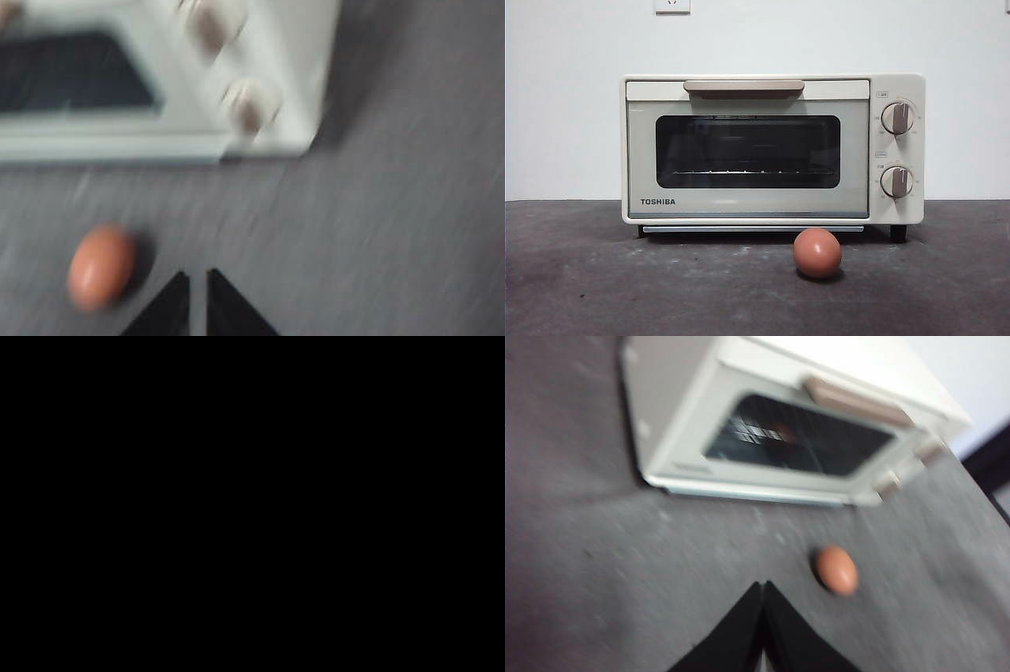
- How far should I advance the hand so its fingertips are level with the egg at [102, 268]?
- 198mm
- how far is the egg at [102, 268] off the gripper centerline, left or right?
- left by 63mm
